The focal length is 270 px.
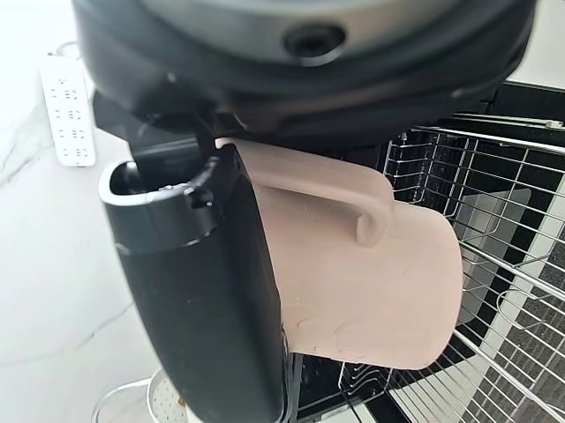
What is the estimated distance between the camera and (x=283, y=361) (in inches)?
3.23

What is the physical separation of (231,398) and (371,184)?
0.07m

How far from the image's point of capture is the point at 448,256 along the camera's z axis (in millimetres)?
101

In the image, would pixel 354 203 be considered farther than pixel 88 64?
Yes

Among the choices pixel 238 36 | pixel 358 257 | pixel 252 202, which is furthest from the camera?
pixel 358 257

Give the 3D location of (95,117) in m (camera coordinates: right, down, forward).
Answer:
(-0.039, -0.021, 0.055)

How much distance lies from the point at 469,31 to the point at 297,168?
0.152ft

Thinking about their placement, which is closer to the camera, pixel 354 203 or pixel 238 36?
pixel 238 36

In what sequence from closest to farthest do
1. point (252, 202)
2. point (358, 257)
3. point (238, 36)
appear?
1. point (238, 36)
2. point (252, 202)
3. point (358, 257)

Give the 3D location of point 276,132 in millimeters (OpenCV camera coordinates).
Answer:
(-1, -21, 62)

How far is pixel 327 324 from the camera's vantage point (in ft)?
0.32

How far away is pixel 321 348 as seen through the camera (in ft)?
0.32

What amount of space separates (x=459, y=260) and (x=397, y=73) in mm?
82

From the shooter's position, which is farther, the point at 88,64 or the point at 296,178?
the point at 296,178

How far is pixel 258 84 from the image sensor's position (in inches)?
1.87

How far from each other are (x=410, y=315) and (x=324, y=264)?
0.04 meters

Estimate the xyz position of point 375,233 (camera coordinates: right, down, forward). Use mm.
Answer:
(32, 4, 91)

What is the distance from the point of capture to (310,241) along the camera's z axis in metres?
0.09

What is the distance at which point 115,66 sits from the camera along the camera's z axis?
1.84 inches

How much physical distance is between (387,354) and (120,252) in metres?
0.10

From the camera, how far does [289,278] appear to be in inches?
3.71

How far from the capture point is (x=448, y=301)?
99 mm

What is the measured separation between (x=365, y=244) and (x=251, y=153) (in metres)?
0.05
